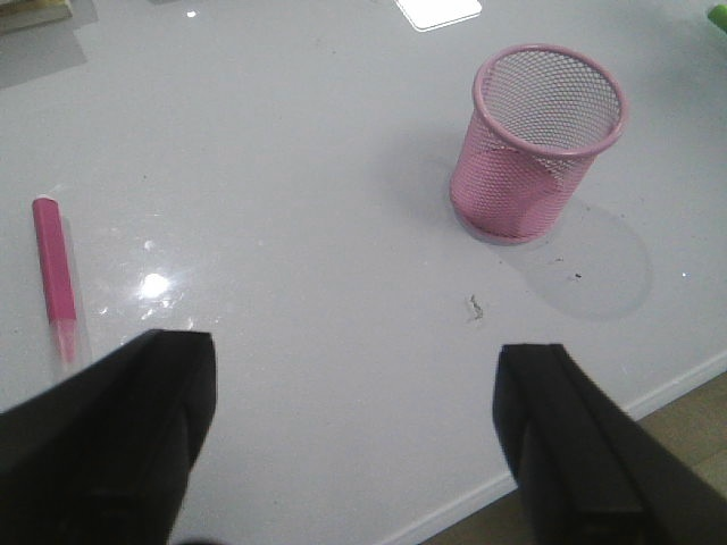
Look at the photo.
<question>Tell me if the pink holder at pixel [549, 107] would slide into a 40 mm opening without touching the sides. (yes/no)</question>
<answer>no</answer>
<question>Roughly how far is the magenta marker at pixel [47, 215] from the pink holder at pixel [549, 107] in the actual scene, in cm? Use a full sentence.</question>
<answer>A straight line from the magenta marker at pixel [47, 215] to the pink holder at pixel [549, 107] would be 33.6 cm long.</answer>
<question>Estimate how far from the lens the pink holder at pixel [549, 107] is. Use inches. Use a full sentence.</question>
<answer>Along the camera's viewing axis, the pink holder at pixel [549, 107] is 14.3 in out.</answer>
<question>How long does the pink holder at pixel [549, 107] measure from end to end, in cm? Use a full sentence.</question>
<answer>The length of the pink holder at pixel [549, 107] is about 12.5 cm.</answer>
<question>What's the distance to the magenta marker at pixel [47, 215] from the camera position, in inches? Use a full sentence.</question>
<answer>Measured from the camera, the magenta marker at pixel [47, 215] is 14.6 in away.</answer>
